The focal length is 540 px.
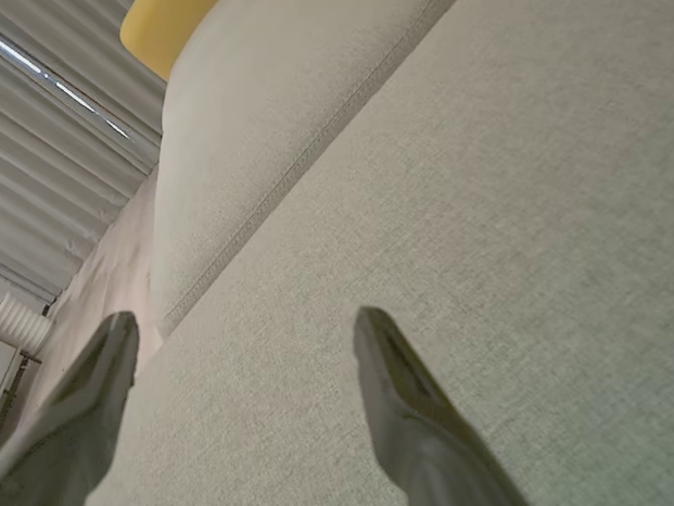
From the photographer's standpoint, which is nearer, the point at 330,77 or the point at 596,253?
the point at 596,253

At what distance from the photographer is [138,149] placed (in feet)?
11.763

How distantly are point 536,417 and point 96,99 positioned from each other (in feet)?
12.342

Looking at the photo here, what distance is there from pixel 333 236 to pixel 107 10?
353.9cm

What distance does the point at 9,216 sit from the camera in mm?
3517

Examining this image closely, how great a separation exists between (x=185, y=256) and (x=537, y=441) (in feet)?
1.783

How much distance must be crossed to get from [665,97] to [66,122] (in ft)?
12.469

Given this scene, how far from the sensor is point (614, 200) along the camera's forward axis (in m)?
0.202

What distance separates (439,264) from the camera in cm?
24.2

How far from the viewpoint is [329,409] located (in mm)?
233

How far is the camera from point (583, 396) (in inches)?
6.69

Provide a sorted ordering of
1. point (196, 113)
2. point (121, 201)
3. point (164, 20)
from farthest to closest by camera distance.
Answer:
point (121, 201)
point (164, 20)
point (196, 113)

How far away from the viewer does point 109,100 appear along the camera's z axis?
3406 millimetres

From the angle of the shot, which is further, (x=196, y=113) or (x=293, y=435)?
(x=196, y=113)

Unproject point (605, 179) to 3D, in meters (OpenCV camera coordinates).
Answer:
(0.093, -0.026, 0.210)

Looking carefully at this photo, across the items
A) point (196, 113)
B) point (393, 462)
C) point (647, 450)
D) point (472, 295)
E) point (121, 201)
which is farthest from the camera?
point (121, 201)

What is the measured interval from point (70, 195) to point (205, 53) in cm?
250.9

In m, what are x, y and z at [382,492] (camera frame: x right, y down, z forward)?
(0.016, 0.086, 0.193)

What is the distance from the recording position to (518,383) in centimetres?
18.6

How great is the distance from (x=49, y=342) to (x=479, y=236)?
3.403 m

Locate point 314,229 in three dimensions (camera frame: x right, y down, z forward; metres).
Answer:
(-0.015, -0.015, 0.349)

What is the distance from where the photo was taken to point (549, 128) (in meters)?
0.246

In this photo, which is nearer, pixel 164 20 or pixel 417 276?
pixel 417 276
